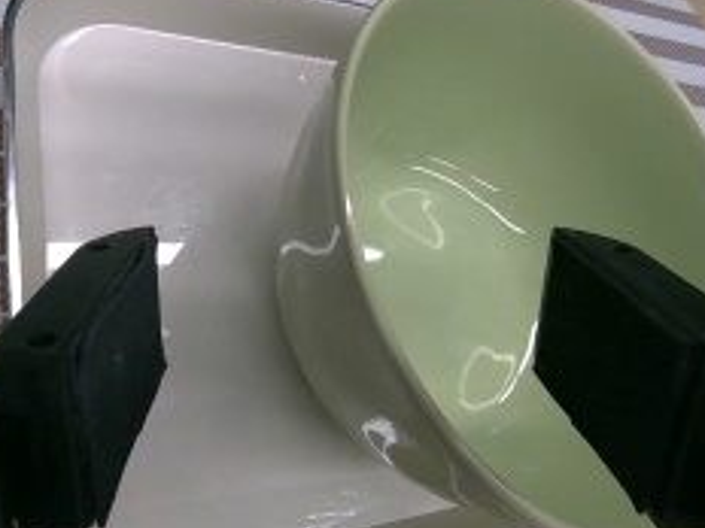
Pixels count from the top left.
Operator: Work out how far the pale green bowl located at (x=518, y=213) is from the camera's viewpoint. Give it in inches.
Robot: 7.8 inches
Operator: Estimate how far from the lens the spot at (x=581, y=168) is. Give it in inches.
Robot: 7.3 inches
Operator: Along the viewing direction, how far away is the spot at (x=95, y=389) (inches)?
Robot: 3.0 inches
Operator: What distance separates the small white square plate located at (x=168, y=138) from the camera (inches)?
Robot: 6.5 inches
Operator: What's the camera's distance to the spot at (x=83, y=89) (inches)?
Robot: 6.2 inches
